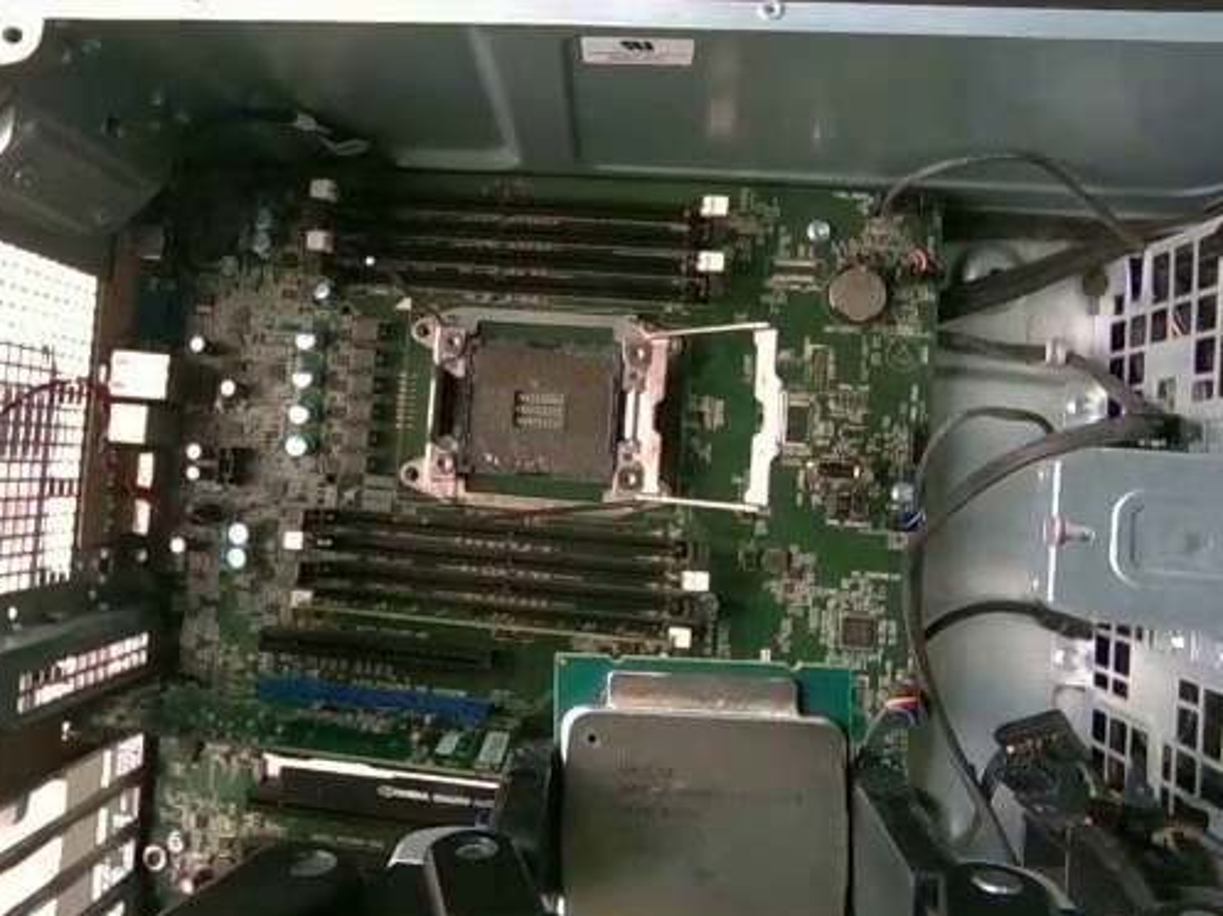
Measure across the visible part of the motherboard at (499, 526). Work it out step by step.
Real size: about 27.8 cm
Endpoints: (167, 533), (913, 519)
Size in the image = sqrt((913 - 167)^2 + (533 - 519)^2) = 746 px
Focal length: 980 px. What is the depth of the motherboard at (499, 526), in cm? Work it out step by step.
Depth = focal length * real size / size in the image = 980 * 27.8 / 746 = 36.5 cm
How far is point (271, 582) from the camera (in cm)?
38.1
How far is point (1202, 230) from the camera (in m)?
0.298
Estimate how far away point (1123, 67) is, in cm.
24.8
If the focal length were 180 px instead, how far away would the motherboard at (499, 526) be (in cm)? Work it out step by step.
Depth = focal length * real size / size in the image = 180 * 27.8 / 746 = 6.7 cm
